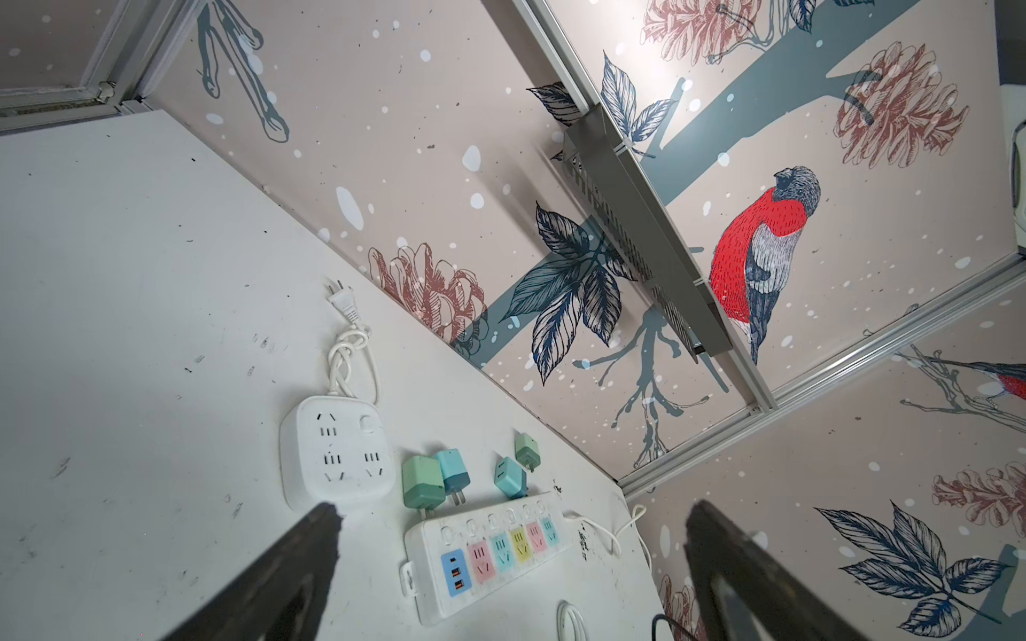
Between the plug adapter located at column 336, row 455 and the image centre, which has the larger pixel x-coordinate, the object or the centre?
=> The centre.
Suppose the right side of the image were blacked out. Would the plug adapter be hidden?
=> No.
